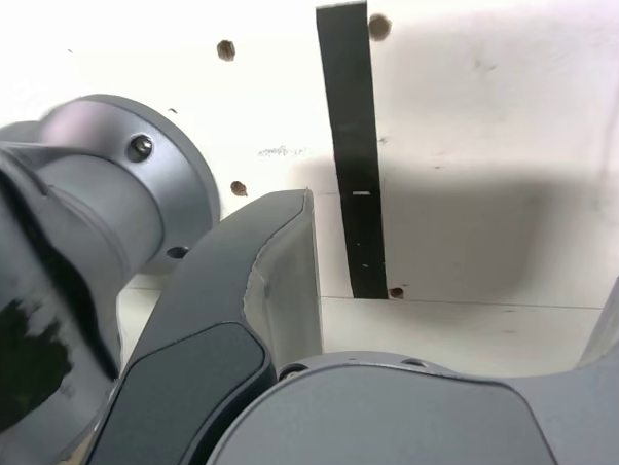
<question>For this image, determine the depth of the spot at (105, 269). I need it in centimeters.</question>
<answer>About 16.3cm.</answer>
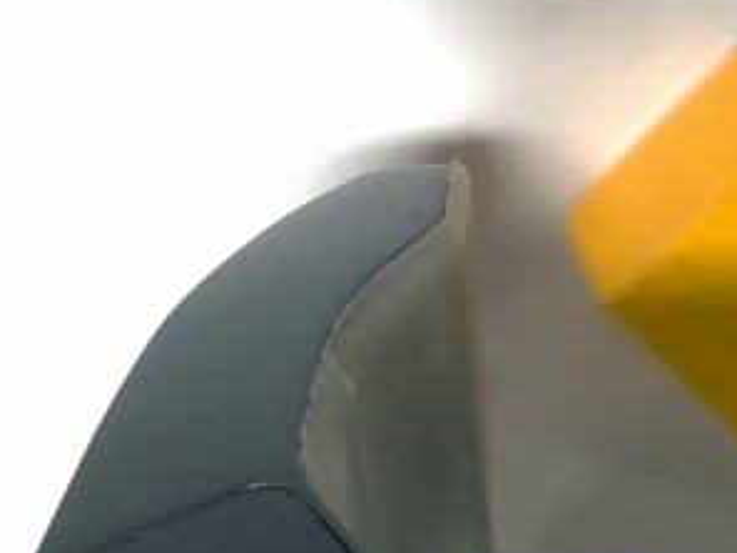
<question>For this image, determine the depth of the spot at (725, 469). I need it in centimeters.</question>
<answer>About 17.6cm.</answer>
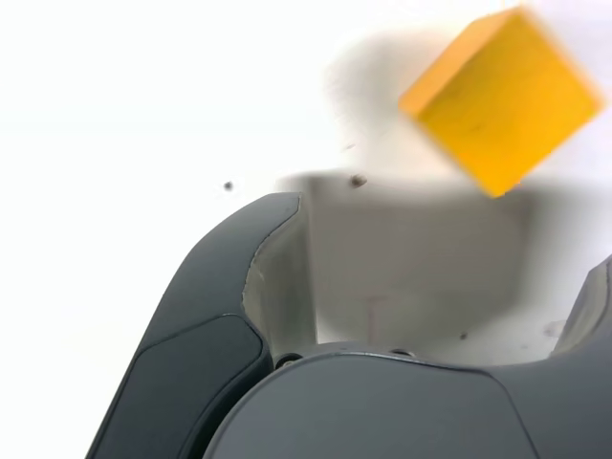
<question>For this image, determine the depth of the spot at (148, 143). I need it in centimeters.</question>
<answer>About 16.5cm.</answer>
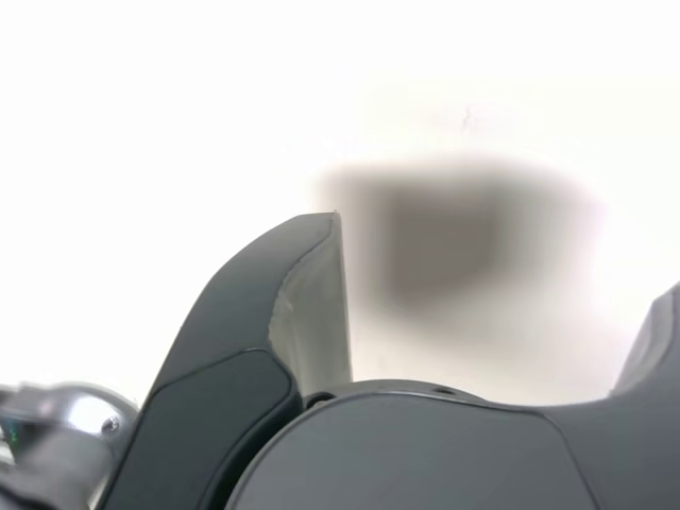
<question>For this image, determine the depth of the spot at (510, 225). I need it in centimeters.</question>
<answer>About 23.9cm.</answer>
